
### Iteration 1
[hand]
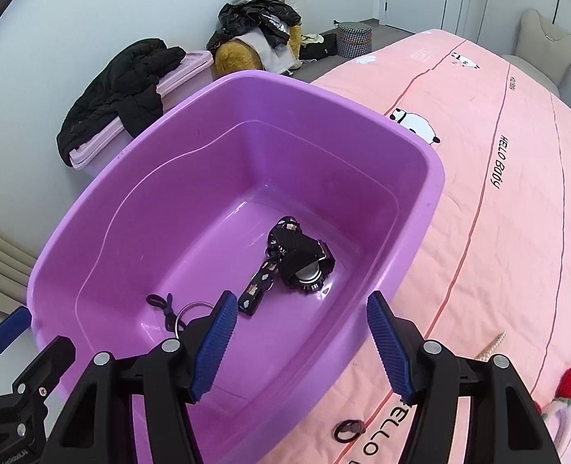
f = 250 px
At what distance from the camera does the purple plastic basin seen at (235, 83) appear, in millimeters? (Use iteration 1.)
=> Around 243 millimetres.
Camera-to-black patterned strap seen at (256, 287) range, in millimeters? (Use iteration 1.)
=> Around 301 millimetres.

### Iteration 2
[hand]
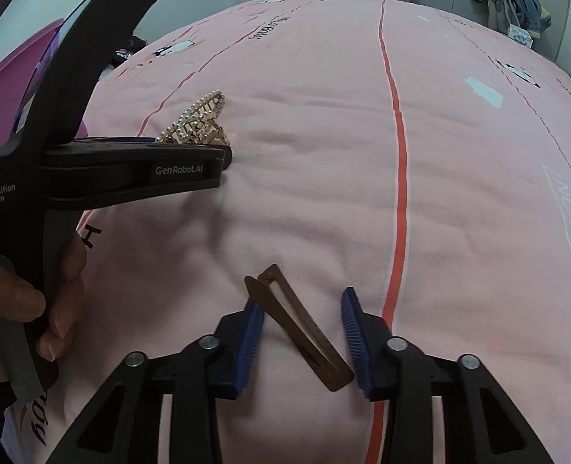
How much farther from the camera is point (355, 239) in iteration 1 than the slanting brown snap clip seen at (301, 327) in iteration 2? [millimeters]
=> 218 millimetres.
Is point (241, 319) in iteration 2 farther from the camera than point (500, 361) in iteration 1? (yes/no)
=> Yes.
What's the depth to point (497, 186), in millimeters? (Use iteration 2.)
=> Around 134 millimetres.
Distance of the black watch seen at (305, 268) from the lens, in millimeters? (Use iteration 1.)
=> Around 296 millimetres.
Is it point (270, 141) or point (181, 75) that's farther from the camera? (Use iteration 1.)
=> Point (181, 75).
